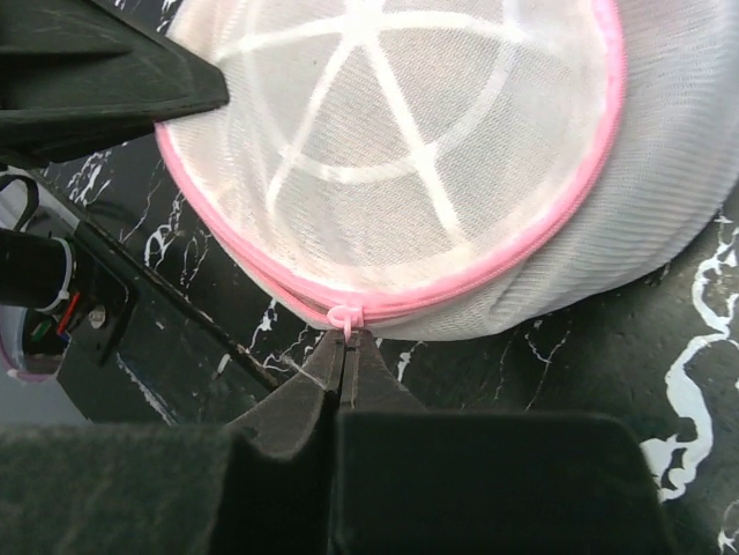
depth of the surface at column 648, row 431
0.197 metres

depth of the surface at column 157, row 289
0.383 metres

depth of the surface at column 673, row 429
0.193 metres

